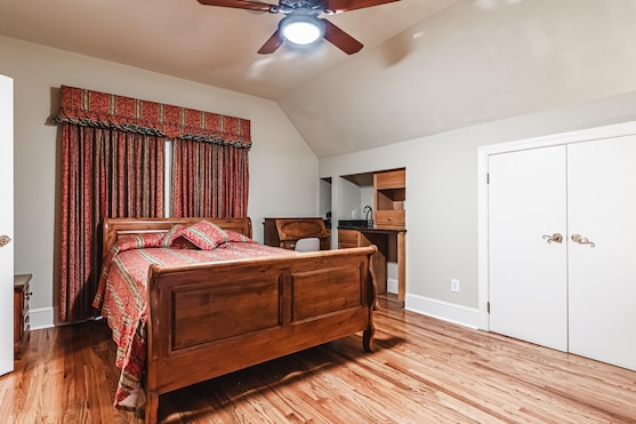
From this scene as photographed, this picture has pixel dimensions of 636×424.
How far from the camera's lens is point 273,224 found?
15.3ft

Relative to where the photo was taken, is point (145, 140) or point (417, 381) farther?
point (145, 140)

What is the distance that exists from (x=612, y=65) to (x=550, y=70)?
37 centimetres

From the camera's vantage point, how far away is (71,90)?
10.7 feet

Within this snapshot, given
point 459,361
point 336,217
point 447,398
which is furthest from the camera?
point 336,217

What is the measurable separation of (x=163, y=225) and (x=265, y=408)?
2.50 metres

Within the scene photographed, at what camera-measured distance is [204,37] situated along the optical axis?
3071mm

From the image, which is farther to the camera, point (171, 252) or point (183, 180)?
point (183, 180)

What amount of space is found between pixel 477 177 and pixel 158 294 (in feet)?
10.1

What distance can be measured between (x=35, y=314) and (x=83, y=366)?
129 centimetres

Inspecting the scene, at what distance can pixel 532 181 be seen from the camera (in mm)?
3036

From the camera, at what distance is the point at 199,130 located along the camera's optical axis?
13.4 ft

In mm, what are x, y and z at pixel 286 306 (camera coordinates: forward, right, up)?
(2281, -221, -649)

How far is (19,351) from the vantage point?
2527mm

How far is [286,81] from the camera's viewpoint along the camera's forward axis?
4.16 m

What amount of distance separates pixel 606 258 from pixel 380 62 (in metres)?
2.60

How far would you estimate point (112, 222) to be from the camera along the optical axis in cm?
342

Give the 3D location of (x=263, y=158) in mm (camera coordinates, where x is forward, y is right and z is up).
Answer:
(4822, -796, 773)

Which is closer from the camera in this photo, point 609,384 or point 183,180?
point 609,384

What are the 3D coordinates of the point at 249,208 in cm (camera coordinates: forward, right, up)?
(469, -97, 5)

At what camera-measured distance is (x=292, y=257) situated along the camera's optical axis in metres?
2.29

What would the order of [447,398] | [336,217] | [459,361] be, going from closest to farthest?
[447,398], [459,361], [336,217]

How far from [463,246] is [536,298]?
79 centimetres
